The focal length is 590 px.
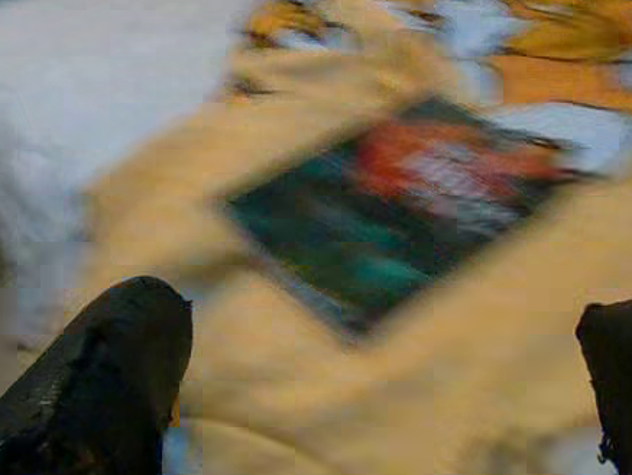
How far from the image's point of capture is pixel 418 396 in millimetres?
262

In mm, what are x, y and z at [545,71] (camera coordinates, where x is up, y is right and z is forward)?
(151, 210, 539)

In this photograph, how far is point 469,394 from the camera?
257 millimetres

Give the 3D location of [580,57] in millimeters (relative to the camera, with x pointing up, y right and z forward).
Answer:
(172, 253, 561)

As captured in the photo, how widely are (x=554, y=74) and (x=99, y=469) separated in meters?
0.554

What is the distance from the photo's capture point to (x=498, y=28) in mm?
632

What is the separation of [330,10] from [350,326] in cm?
35.8

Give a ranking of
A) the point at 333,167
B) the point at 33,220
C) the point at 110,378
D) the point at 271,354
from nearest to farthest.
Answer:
1. the point at 110,378
2. the point at 271,354
3. the point at 333,167
4. the point at 33,220

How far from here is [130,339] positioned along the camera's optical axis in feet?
0.267

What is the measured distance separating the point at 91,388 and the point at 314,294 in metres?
0.246

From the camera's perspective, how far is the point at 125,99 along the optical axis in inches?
25.80

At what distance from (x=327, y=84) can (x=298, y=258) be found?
0.178 metres

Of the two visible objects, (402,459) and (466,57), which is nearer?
(402,459)

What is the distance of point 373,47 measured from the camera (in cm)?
51.0

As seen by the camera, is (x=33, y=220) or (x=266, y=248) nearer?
(x=266, y=248)

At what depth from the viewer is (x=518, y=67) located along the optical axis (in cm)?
55.1

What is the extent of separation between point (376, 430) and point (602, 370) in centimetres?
17.5

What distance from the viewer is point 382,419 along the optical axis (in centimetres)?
26.0

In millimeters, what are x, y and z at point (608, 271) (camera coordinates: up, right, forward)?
(-18, 154, 304)

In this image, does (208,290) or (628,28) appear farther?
(628,28)

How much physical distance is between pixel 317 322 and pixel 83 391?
0.238 meters

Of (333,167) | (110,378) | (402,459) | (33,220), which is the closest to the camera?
(110,378)

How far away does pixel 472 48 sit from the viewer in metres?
0.592
